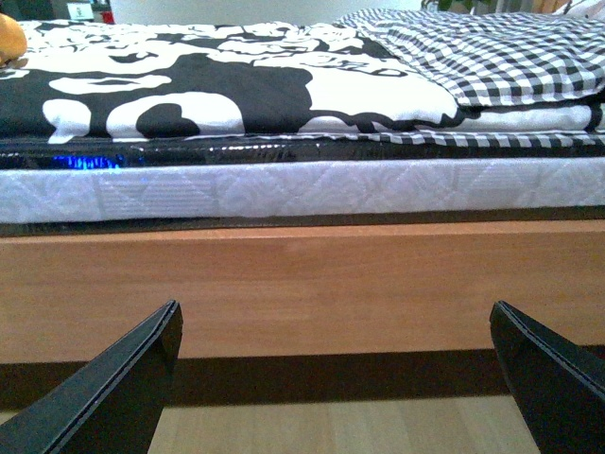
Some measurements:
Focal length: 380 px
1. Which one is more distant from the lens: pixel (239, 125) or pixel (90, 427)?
Pixel (239, 125)
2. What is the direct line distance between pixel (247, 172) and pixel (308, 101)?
9.4 cm
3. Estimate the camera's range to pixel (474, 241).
34.5 cm
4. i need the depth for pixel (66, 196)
32.2 cm
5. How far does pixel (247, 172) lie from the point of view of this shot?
32.5 cm
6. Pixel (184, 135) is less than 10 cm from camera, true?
No
